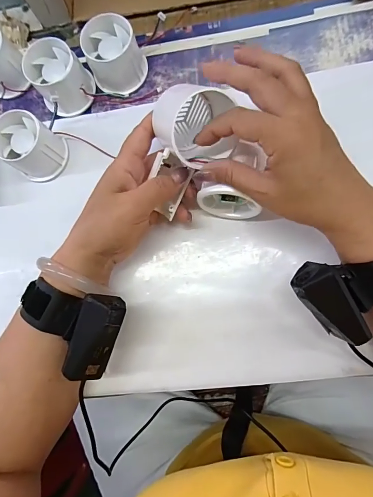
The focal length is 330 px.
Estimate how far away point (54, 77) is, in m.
0.31
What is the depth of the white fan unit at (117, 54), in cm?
33.2
